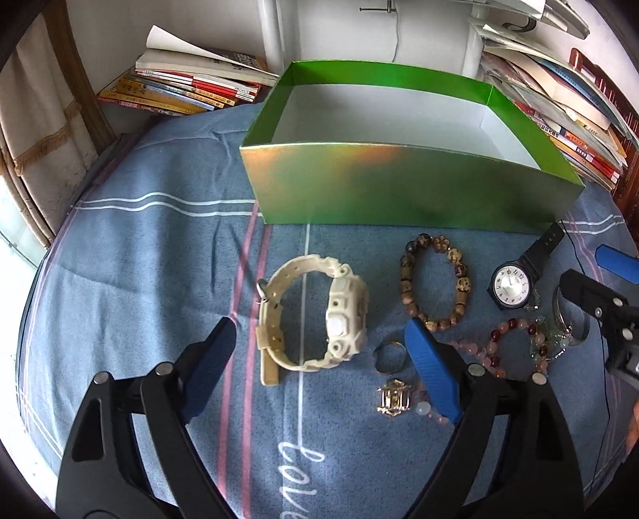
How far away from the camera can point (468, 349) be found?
0.124m

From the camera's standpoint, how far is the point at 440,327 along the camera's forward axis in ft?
0.431

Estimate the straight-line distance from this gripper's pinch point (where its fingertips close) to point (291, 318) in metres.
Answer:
0.024

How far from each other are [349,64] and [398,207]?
0.203 metres

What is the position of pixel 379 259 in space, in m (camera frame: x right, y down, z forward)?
(0.041, 0.004, 0.166)

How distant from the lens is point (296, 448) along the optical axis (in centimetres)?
10.4

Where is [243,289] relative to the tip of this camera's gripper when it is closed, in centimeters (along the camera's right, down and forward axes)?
(-5.1, -1.1, 2.7)

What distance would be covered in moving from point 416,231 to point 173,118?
0.404m

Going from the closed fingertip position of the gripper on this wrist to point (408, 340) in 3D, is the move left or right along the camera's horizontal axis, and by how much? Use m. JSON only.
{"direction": "right", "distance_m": 0.043}

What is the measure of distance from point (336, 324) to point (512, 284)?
0.116 metres

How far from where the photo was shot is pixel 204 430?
0.348 feet

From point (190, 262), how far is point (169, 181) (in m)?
0.118

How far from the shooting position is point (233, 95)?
0.293m

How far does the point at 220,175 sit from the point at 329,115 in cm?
15.0

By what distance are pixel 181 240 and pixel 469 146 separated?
320mm

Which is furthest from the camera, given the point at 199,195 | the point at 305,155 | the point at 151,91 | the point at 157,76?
the point at 151,91

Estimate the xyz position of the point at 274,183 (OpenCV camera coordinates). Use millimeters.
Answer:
(-28, -44, 147)

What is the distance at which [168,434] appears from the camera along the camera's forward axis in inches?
1.58

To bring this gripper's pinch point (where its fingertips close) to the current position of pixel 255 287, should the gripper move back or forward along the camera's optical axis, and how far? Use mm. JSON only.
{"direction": "forward", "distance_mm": 28}

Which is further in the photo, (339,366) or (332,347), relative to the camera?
(339,366)

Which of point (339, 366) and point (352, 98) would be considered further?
point (352, 98)

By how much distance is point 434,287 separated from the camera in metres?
0.152

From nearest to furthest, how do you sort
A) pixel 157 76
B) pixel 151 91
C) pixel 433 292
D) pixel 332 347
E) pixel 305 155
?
1. pixel 332 347
2. pixel 305 155
3. pixel 433 292
4. pixel 157 76
5. pixel 151 91

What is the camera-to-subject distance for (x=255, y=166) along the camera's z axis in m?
0.136

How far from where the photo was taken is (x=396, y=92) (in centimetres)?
24.9

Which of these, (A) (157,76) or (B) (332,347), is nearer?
(B) (332,347)

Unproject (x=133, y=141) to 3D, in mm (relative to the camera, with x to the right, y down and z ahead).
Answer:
(-327, -198, 308)
